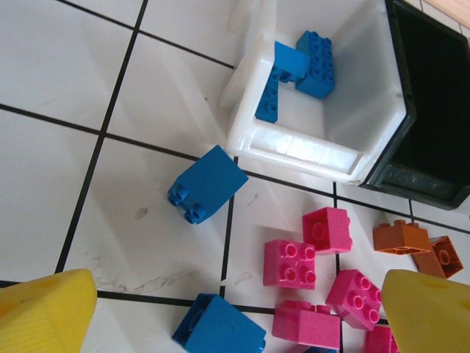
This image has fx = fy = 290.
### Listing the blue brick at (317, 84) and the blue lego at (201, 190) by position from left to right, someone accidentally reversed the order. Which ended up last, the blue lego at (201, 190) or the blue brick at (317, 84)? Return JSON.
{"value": "the blue lego"}

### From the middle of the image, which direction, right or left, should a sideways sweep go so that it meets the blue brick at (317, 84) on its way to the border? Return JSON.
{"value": "right"}

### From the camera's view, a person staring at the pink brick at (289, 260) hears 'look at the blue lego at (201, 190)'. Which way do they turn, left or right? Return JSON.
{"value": "left"}

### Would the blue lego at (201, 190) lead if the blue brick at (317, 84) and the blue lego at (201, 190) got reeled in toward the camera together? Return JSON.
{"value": "yes"}

